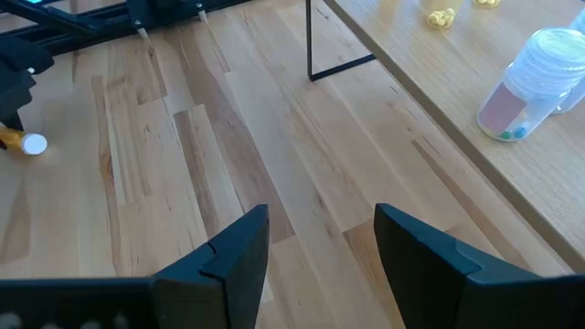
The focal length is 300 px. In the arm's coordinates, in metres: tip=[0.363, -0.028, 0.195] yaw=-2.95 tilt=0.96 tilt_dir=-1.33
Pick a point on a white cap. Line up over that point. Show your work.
White cap: pixel (35, 143)
Spot straight below the gripper: (324, 307)
Gap right in the image: about -0.359 m
Gap up in the image: about 0.188 m
Image right, in the arm's axes = (cos(yaw), sin(yaw)) = (cos(-2.95), sin(-2.95)) = (-0.982, -0.190)
Image up, in the arm's axes = (-sin(yaw), cos(yaw)) = (0.190, -0.982)
Move = gap right * image right + gap up * image up = -0.359 * (-0.982, -0.190) + 0.188 * (0.190, -0.982) = (0.388, -0.116) m
Target = tip + move = (0.363, -0.028) + (0.388, -0.116) = (0.751, -0.144) m
Length of the move = sqrt(0.388^2 + (-0.116)^2) = 0.405 m
Lined up to begin with (within 0.02 m)? 0.405 >= 0.02, so no
